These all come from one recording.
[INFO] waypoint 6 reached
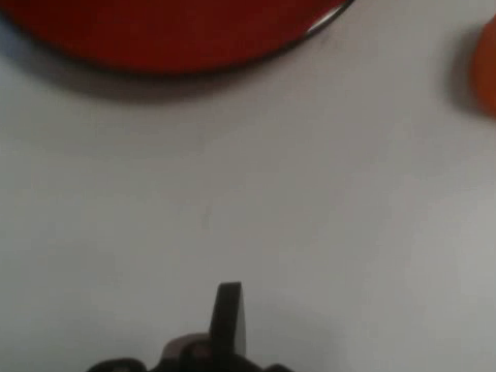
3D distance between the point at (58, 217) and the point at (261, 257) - 10.3 cm
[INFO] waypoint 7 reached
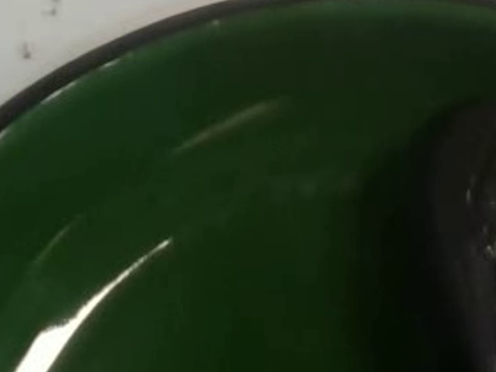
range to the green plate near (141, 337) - 21.9 cm
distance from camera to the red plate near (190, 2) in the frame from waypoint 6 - 32.6 cm
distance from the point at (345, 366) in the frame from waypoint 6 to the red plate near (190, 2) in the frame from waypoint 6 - 20.0 cm
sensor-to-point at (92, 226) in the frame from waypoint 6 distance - 31.4 cm
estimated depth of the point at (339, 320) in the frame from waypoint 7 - 22.3 cm
